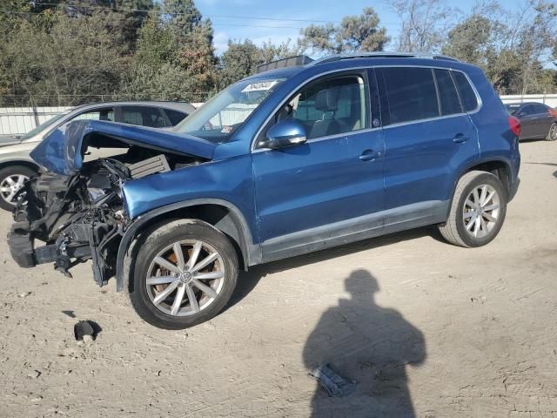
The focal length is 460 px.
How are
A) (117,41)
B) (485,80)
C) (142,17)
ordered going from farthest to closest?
(142,17) > (117,41) > (485,80)

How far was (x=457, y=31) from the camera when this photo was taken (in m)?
36.7

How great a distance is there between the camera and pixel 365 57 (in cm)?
441

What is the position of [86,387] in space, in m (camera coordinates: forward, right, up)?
(2.96, -1.24, -1.16)

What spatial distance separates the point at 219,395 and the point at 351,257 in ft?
8.15

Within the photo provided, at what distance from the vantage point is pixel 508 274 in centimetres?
443

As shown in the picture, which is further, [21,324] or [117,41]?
[117,41]

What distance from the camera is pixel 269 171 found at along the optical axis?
12.2 feet

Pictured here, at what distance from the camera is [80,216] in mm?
4141

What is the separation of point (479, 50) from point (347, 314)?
41.3 m

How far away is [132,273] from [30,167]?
208 inches

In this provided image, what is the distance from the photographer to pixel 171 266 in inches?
139

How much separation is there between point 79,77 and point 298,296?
1000 inches

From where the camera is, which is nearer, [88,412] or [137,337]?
[88,412]

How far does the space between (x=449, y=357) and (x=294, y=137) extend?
1.94 metres

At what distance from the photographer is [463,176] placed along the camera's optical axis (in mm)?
4871

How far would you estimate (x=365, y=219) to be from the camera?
168 inches

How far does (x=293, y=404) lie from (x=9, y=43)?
27673 millimetres

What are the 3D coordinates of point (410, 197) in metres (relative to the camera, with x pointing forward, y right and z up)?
(4.46, 1.29, 0.11)

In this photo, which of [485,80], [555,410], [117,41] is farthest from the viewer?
[117,41]

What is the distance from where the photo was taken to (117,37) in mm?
35625

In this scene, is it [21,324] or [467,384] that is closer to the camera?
[467,384]

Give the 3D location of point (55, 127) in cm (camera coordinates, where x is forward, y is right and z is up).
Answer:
(782, -382, 139)
